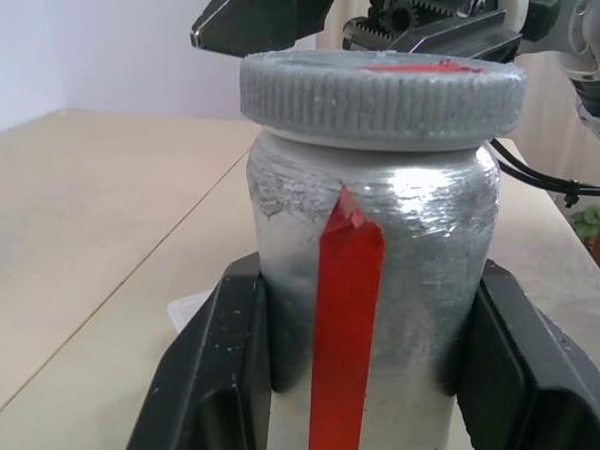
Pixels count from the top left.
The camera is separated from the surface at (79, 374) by 24.3 cm.
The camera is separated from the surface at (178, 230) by 38.4 cm.
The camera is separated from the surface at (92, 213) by 41.4 cm.
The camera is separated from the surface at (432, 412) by 7.9 cm.
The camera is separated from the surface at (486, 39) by 11.4 cm.
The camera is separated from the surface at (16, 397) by 22.9 cm.
